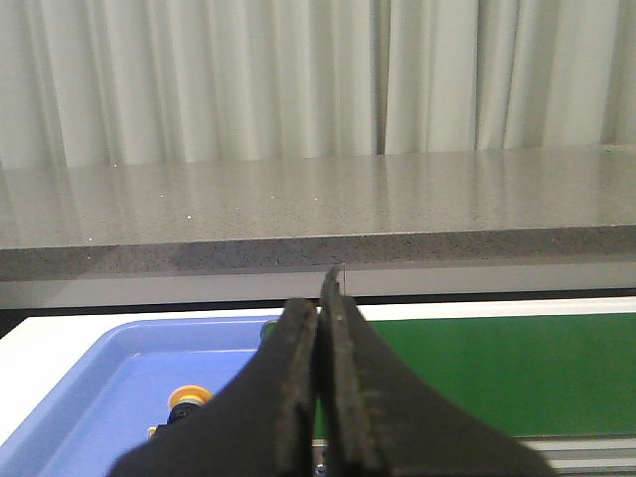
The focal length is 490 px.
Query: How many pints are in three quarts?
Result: Six pints
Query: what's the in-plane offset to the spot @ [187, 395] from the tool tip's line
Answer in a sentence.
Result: Adjust 0.11 metres left and 0.21 metres down.
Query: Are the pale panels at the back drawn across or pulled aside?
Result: They are drawn across the back of the scene.
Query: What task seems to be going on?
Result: The gripper seems to be working over a blue tray and a green surface, perhaps to pick up or place small items, but the exact task isn't clear.
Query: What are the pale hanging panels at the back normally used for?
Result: They look like curtains or blinds, which are used to cover a window and block light.
